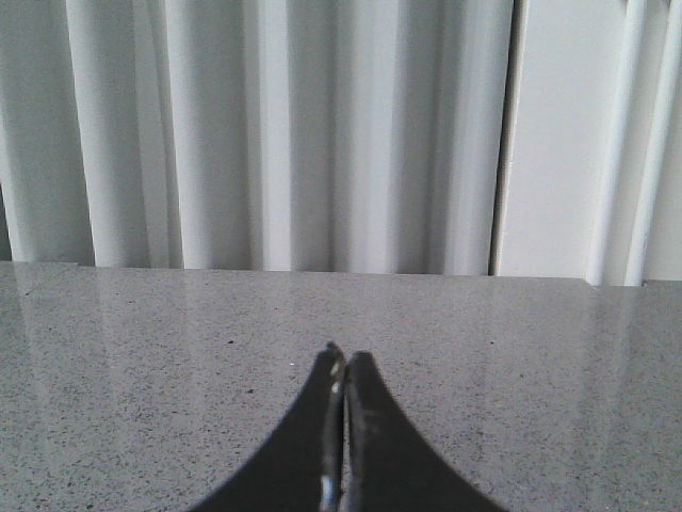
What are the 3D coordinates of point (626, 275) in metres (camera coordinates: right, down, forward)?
(0.357, 0.039, 0.668)

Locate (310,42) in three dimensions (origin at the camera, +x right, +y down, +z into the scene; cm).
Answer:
(-4.1, -24.2, 62.7)

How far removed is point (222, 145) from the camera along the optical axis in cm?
67.8

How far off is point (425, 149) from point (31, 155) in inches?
20.31

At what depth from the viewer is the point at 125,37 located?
2.148 ft

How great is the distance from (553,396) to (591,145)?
351 mm

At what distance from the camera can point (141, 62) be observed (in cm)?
66.0

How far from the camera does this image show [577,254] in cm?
67.5

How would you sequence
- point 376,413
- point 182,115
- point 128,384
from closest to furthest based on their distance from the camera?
point 376,413 → point 128,384 → point 182,115

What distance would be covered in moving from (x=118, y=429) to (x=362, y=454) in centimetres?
35.1

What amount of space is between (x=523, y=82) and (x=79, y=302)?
22.47 inches

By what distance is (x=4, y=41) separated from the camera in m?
0.650

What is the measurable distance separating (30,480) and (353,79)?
51.4cm

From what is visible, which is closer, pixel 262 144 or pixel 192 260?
pixel 262 144

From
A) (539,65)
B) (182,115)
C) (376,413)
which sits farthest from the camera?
(182,115)

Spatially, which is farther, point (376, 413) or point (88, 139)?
point (88, 139)

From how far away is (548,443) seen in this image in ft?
1.184

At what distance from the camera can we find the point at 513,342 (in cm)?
50.5

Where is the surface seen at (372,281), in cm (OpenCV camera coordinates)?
(3.5, 4.7, 66.9)

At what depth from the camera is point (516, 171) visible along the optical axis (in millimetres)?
652

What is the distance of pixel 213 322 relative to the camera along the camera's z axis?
54.1cm

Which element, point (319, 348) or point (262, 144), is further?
point (262, 144)

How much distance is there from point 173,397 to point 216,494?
0.372m
